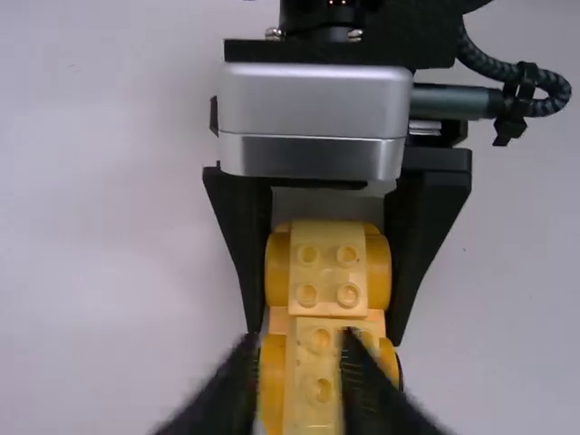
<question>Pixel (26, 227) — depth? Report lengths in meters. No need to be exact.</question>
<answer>around 0.21 meters</answer>
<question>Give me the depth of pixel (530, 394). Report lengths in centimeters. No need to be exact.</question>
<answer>around 16 centimeters</answer>
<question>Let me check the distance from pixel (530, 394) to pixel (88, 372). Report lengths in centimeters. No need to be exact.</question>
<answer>around 21 centimeters</answer>
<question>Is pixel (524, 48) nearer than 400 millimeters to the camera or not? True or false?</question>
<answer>true</answer>
